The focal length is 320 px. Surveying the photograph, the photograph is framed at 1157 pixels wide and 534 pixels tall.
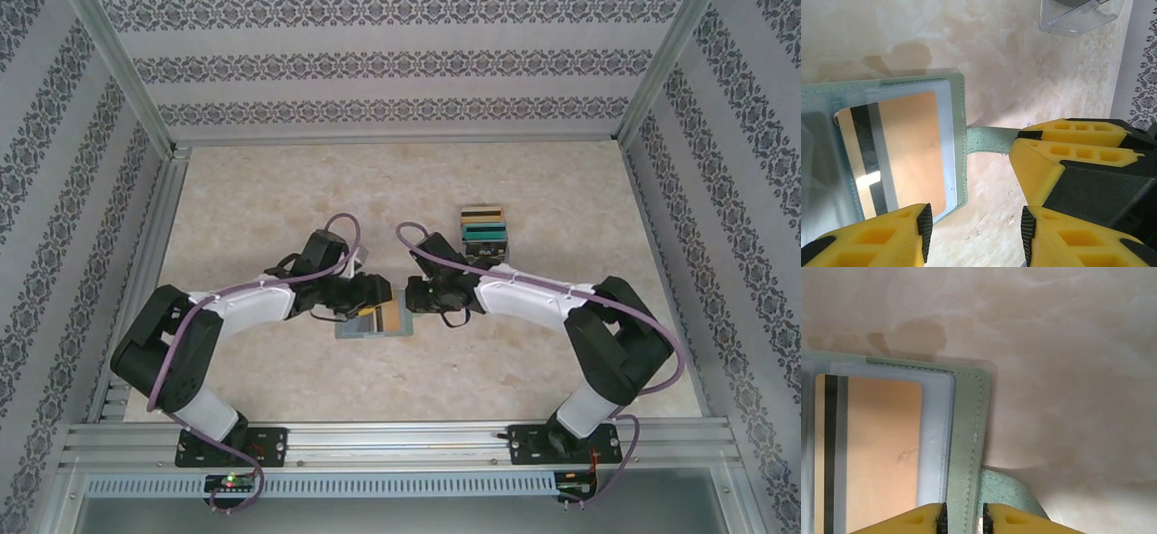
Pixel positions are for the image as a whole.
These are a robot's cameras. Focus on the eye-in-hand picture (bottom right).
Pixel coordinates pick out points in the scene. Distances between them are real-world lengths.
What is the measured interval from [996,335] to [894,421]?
0.192 feet

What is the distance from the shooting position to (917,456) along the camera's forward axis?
0.138 meters

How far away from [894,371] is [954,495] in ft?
0.202

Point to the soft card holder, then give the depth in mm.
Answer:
[968, 428], 134 mm

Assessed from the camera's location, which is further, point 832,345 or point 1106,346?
point 832,345

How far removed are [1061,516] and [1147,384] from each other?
0.060m

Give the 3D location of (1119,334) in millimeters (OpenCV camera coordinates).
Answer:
(50, -24, 115)

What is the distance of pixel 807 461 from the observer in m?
0.152

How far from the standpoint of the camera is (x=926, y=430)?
0.140m

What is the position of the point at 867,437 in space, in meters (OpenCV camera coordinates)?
(-0.051, 0.017, 0.142)

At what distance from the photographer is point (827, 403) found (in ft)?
0.481

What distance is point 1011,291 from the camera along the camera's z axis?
0.408ft

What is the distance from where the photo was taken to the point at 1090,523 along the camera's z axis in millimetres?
123

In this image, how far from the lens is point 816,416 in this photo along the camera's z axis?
0.149m

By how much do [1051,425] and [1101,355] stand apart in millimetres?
32

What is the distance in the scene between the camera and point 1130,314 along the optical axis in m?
0.113

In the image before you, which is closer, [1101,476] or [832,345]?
[1101,476]
